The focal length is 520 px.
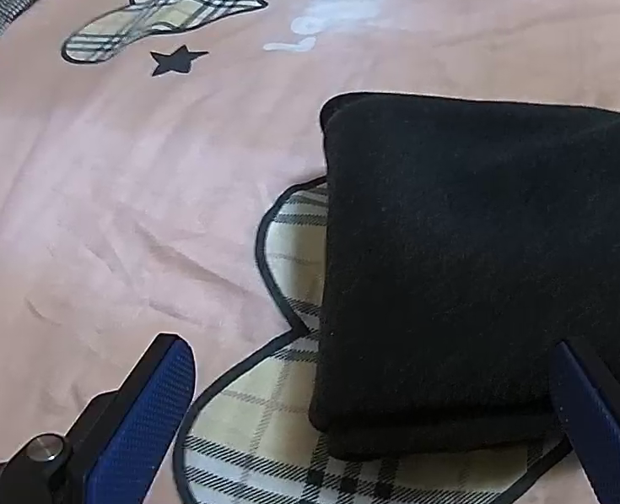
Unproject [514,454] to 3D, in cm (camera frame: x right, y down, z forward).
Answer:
(7.2, 7.5, 16.8)

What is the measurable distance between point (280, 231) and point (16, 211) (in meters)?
0.168

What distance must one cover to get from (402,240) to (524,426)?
7.3 centimetres

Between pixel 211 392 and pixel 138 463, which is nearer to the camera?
pixel 138 463

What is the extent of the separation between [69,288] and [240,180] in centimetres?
10.9

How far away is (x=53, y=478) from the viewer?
0.072 m

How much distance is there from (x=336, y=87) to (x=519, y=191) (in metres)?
0.180

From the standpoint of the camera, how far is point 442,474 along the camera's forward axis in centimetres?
17.0

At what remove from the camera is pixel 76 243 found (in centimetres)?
26.2

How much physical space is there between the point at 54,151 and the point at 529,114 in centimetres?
28.9

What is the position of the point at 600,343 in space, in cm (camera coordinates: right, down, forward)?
(8.8, 3.0, 14.1)

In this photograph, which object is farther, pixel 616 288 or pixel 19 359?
pixel 19 359

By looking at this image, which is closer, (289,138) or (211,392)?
(211,392)

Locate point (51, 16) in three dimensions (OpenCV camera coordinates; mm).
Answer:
(-286, -241, 468)

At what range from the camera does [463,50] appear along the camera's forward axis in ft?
1.108

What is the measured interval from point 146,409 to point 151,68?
33.0 cm

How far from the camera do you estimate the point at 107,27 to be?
424 mm

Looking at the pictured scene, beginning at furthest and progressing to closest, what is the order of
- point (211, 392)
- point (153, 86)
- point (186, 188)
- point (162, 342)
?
point (153, 86)
point (186, 188)
point (211, 392)
point (162, 342)

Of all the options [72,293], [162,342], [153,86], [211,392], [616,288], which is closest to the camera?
[162,342]

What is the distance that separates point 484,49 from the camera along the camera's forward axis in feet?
1.105

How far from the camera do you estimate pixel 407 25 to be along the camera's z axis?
1.197 ft

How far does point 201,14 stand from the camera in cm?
40.9

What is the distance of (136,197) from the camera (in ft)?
0.919
